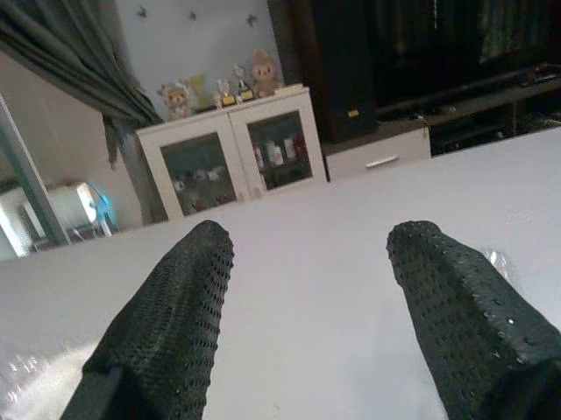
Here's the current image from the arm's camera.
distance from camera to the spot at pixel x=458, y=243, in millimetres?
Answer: 80 mm
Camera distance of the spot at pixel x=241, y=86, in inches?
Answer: 52.8 in
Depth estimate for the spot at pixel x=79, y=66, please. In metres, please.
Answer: 1.171 m
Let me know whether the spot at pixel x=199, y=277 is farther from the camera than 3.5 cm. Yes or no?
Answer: yes
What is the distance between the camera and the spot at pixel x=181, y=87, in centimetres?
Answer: 126.1 cm
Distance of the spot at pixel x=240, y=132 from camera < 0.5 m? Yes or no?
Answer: no
